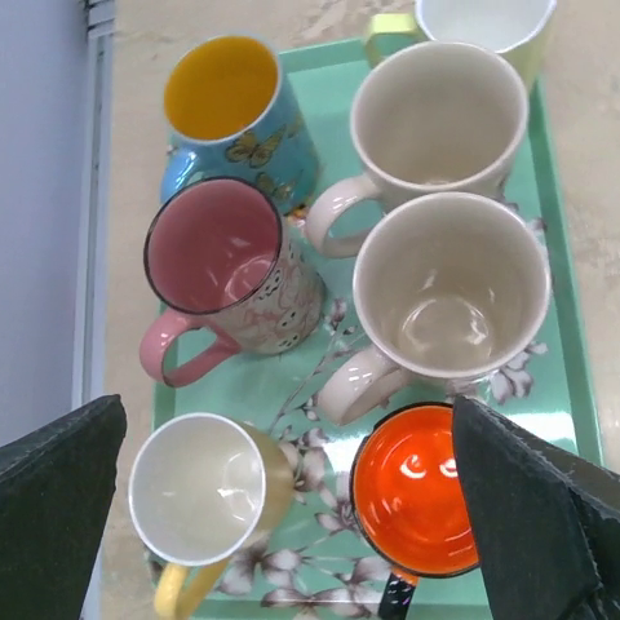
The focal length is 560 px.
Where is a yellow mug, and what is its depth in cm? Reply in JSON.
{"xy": [211, 477], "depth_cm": 38.7}
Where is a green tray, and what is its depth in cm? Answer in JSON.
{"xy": [314, 578], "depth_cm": 37.3}
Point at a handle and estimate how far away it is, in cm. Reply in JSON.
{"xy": [173, 323], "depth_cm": 32.2}
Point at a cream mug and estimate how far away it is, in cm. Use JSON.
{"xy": [439, 110], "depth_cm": 32.9}
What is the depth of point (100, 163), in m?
0.528
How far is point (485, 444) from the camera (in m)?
0.119
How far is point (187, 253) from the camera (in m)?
0.346
